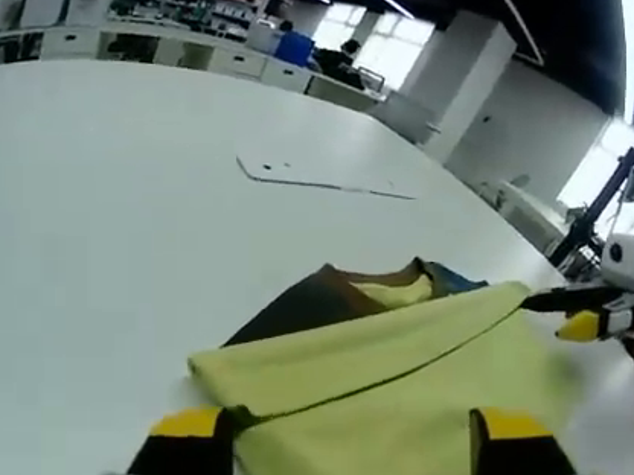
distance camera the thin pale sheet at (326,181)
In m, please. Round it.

0.40 m

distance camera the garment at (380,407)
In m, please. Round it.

0.15 m

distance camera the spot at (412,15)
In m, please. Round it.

4.68 m

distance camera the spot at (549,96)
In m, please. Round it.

3.60 m

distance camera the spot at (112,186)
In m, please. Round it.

0.22 m

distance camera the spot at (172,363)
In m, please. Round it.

0.14 m

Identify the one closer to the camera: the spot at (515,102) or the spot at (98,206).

The spot at (98,206)

